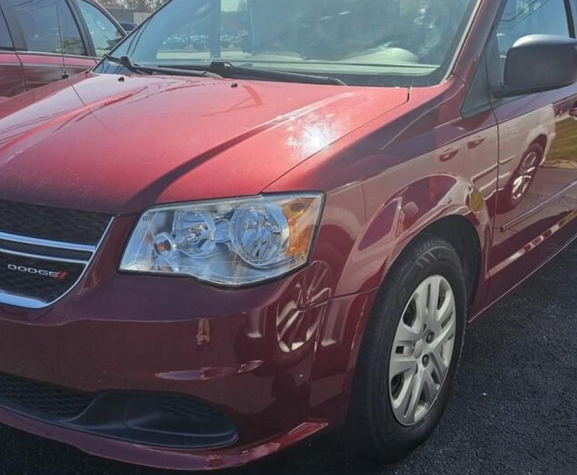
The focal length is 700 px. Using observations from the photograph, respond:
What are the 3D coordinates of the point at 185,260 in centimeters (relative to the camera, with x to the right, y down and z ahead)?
(-27, 6, 180)

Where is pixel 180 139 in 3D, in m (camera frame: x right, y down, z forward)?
(-0.32, -0.29, 2.05)

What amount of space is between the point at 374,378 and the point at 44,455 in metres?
1.19

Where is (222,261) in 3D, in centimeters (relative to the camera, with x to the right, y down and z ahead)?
(-17, 6, 179)

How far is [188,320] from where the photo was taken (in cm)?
174

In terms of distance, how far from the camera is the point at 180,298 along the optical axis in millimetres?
1752

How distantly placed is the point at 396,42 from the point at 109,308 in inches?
61.9

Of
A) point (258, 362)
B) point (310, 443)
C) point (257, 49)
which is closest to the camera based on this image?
point (258, 362)

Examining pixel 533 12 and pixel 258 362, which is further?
pixel 533 12

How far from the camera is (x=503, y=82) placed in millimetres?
2637

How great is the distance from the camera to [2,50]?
4676 mm

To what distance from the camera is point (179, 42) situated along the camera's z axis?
10.8 feet

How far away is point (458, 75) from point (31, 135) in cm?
148

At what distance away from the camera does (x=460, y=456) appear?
2.48 meters

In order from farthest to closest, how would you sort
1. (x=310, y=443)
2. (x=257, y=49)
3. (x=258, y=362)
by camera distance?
(x=257, y=49) → (x=310, y=443) → (x=258, y=362)

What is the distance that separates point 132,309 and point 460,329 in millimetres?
1318

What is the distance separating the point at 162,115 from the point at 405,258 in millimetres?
909

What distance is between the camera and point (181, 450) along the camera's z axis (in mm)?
1850

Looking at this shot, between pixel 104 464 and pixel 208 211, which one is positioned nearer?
pixel 208 211

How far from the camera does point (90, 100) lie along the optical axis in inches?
100

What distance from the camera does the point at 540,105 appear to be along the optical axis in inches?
117

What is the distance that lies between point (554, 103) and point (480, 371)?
4.03 feet

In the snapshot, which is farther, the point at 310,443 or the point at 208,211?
the point at 310,443
